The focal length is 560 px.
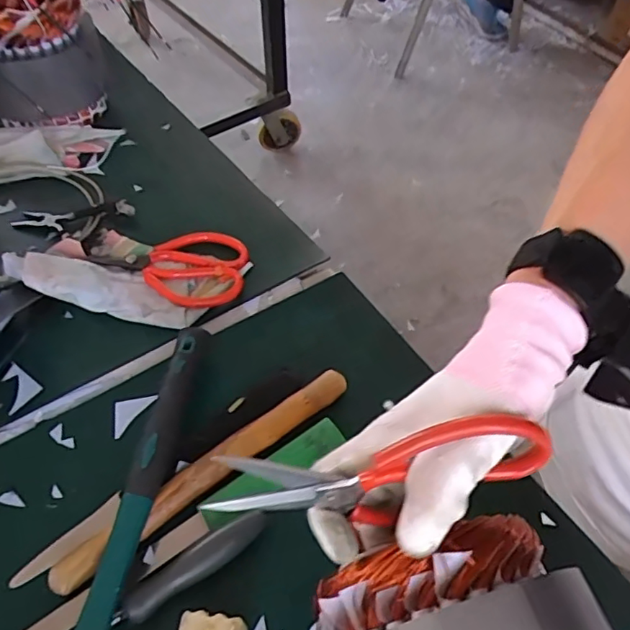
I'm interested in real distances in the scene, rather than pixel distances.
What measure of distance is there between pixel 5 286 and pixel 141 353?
15.0cm

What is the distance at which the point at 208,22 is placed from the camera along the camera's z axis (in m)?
2.050

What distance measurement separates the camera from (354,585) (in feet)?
0.878

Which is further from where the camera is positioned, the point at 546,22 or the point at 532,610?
the point at 546,22

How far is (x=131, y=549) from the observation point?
1.176 feet

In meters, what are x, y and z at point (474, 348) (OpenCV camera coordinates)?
(0.080, 0.017, 0.282)

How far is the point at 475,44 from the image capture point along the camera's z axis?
216.9cm

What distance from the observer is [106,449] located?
429 millimetres

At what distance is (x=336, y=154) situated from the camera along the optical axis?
178.8 centimetres

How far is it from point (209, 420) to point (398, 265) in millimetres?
1072

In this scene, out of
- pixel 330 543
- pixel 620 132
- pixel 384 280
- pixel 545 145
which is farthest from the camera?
pixel 545 145

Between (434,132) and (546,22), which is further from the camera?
(546,22)

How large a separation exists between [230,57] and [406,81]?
2.580 feet

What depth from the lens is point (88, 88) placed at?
628 mm

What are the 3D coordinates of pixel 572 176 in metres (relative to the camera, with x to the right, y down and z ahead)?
(0.140, -0.076, 0.308)

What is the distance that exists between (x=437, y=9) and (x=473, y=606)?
7.960 feet

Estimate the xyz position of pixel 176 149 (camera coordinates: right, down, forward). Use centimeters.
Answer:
(-16.1, -19.3, 64.3)

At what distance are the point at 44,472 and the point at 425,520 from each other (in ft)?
0.998

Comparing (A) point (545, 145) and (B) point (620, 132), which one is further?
(A) point (545, 145)

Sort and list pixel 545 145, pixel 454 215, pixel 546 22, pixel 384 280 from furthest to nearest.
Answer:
pixel 546 22, pixel 545 145, pixel 454 215, pixel 384 280

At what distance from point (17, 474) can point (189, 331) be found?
166 millimetres

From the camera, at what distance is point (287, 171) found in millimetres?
1689

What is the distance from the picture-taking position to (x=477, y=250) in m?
1.466
